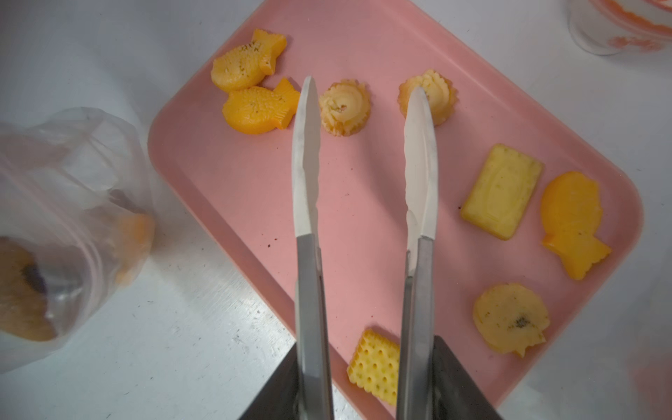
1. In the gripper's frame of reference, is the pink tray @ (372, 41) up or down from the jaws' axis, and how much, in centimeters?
12.3 cm up
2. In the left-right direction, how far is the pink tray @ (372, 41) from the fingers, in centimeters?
1.3 cm right
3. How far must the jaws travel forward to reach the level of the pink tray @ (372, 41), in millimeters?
roughly 175 mm
